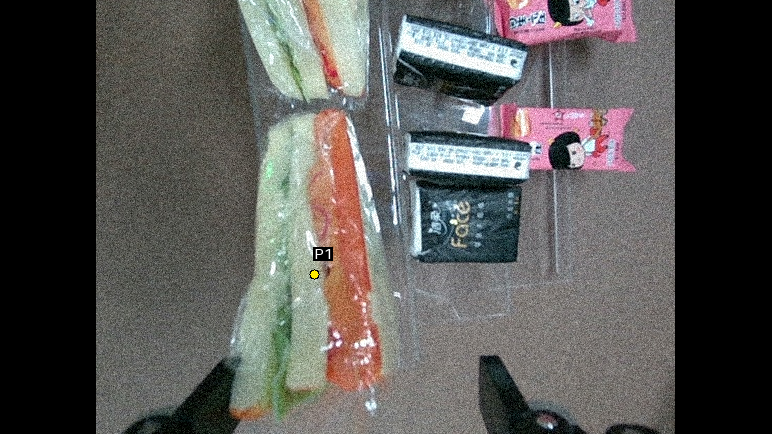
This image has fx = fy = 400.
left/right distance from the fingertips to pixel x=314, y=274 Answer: Left: 0.8 inches
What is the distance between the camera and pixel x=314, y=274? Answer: 6.1 inches
